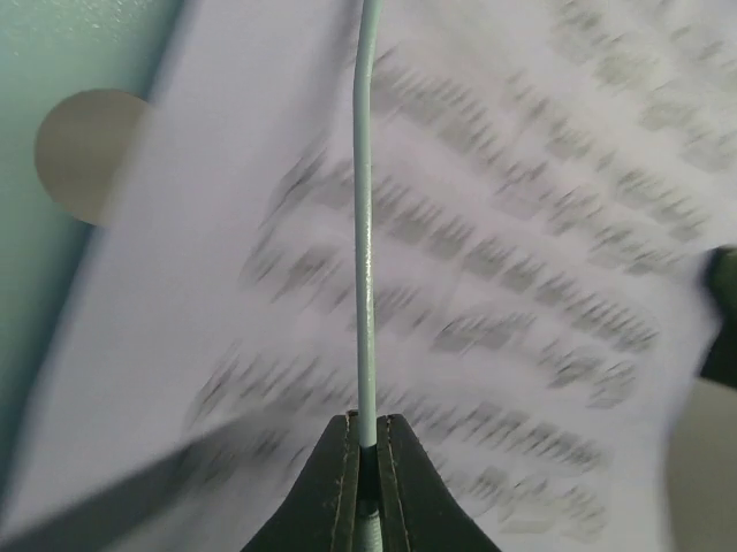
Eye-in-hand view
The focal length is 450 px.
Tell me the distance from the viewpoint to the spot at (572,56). 12.8 centimeters.
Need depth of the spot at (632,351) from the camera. 15.0 centimeters.
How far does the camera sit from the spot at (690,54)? 14.8 centimeters.
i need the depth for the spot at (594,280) 13.9 centimeters.
